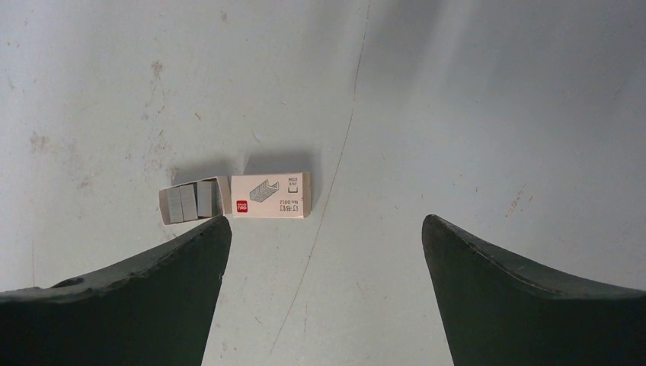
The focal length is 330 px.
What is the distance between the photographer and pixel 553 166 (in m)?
0.19

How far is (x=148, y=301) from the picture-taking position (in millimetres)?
83

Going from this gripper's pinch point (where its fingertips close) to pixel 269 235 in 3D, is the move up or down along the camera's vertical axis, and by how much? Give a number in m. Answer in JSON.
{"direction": "down", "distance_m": 0.021}

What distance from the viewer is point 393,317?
0.728ft

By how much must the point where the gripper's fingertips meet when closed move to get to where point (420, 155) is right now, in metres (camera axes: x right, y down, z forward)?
(0.062, -0.036, 0.064)

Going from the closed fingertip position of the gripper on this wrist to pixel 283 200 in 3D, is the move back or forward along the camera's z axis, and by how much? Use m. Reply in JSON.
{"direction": "forward", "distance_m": 0.073}

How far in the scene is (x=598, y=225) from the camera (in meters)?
0.19

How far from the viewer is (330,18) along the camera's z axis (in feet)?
0.74

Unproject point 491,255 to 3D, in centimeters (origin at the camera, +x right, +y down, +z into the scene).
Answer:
(4.8, 2.1, 9.5)

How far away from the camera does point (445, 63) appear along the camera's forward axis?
207mm

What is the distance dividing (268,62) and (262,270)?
0.15 meters

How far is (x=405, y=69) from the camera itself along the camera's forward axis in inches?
8.40

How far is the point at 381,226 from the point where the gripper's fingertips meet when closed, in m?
0.08

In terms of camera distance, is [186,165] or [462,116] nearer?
[462,116]

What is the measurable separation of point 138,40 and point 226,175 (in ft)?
0.46

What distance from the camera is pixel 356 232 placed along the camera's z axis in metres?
0.23

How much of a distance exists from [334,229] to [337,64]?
0.11 metres

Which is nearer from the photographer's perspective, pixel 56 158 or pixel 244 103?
pixel 244 103

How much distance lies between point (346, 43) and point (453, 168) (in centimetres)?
11.0

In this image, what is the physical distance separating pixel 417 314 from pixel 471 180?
0.312 feet

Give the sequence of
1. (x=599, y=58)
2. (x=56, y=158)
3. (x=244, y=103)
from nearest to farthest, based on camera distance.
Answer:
(x=599, y=58) → (x=244, y=103) → (x=56, y=158)

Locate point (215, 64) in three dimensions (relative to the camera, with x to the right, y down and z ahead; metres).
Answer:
(-0.084, -0.091, 0.251)

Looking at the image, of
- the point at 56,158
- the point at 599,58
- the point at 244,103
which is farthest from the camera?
the point at 56,158

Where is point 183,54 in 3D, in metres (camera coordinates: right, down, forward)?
(-0.113, -0.102, 0.258)

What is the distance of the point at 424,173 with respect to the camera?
21.3 centimetres

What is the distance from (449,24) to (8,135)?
404mm

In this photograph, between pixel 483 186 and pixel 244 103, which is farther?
pixel 244 103
